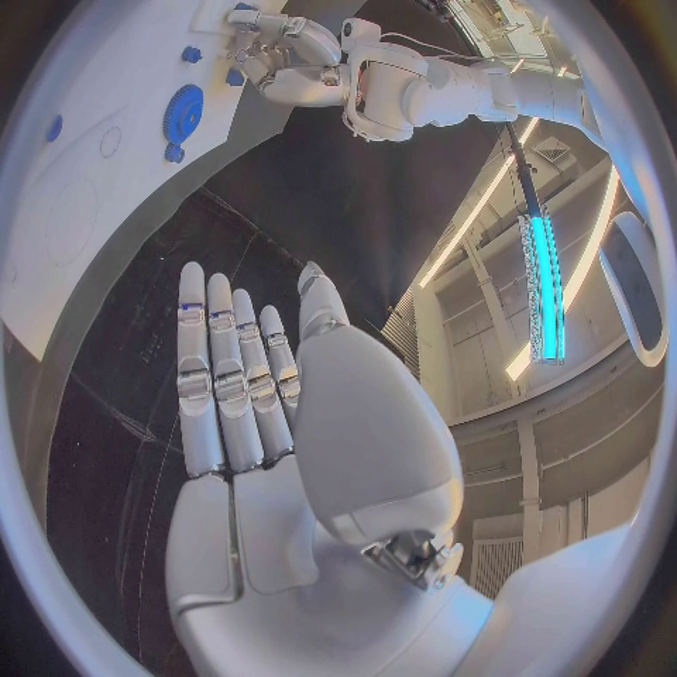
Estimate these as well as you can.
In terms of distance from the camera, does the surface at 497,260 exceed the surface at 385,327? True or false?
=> true
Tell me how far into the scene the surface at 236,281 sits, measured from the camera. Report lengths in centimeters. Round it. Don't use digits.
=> seventy-one centimetres
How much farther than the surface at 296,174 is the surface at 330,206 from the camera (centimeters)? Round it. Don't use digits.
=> thirteen centimetres
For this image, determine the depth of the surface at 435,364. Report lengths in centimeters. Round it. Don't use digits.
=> one hundred eighty-six centimetres
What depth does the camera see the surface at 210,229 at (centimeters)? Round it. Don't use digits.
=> sixty-five centimetres
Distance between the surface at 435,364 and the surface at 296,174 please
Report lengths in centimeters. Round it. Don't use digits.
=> one hundred eighty-eight centimetres
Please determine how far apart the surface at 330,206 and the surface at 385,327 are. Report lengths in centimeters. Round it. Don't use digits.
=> eighty-four centimetres
